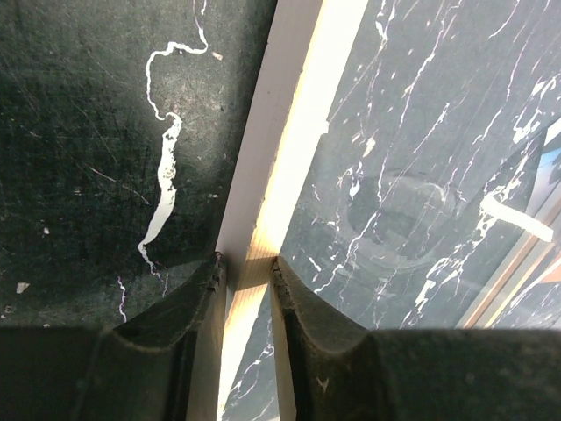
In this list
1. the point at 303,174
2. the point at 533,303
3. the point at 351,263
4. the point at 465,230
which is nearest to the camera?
the point at 303,174

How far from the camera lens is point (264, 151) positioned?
0.125m

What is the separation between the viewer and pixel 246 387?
236 mm

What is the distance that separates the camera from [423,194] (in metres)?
0.220

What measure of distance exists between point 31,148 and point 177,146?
0.132 feet

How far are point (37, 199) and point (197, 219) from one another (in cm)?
5.3

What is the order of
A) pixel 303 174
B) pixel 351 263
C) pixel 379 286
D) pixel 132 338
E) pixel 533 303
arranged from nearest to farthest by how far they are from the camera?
pixel 132 338 → pixel 303 174 → pixel 351 263 → pixel 379 286 → pixel 533 303

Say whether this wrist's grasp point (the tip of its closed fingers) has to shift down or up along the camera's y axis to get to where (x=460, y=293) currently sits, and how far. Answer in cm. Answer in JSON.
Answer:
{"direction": "down", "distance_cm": 5.8}

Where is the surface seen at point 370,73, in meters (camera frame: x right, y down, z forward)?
(0.034, -0.052, 0.146)

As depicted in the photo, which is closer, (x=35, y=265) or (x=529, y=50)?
(x=35, y=265)

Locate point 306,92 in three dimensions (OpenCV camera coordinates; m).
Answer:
(0.008, -0.036, 0.117)

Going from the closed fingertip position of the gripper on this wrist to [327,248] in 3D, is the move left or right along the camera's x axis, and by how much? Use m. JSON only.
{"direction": "right", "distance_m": 0.037}

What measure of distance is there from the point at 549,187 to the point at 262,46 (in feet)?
1.007

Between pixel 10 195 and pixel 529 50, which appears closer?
pixel 10 195

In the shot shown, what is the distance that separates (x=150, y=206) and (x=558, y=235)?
1.485 ft

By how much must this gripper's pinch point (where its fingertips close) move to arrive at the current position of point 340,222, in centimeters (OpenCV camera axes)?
(4.2, -1.3, 4.1)

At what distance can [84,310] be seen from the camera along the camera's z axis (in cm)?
13.3

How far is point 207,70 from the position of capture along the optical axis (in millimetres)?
110

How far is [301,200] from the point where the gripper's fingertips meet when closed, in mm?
36

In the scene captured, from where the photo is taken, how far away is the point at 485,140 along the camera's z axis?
0.730ft

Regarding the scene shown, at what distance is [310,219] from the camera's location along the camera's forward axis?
0.576 feet

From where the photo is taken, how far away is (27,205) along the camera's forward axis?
0.101 metres

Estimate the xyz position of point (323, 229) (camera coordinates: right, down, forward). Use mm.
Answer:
(20, 9, 185)

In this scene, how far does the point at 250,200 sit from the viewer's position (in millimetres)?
133

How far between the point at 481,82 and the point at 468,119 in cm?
2.0

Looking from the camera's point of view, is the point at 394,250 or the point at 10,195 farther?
the point at 394,250

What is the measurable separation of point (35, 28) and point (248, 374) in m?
0.206
